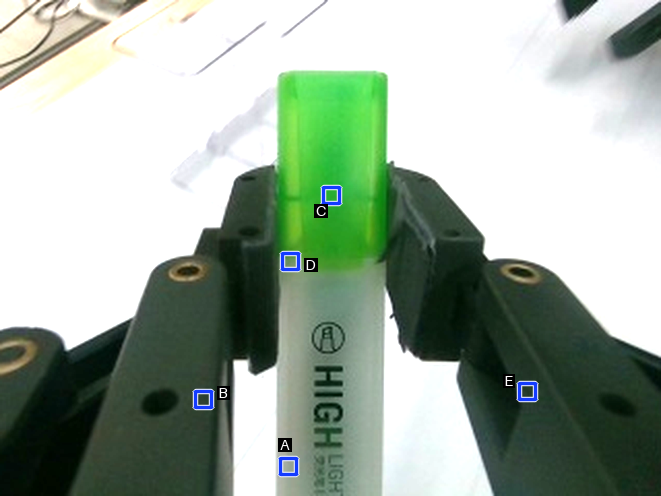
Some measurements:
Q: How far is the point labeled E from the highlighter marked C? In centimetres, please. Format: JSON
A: {"answer_cm": 5.5}
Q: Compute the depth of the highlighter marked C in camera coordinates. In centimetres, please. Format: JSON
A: {"answer_cm": 10.1}
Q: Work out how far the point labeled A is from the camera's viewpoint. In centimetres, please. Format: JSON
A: {"answer_cm": 10.3}
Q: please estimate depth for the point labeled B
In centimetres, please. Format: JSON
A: {"answer_cm": 5.4}
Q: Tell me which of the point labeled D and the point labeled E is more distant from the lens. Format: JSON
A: {"answer": "point labeled D"}
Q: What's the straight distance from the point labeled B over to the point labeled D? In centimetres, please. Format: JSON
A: {"answer_cm": 5.0}
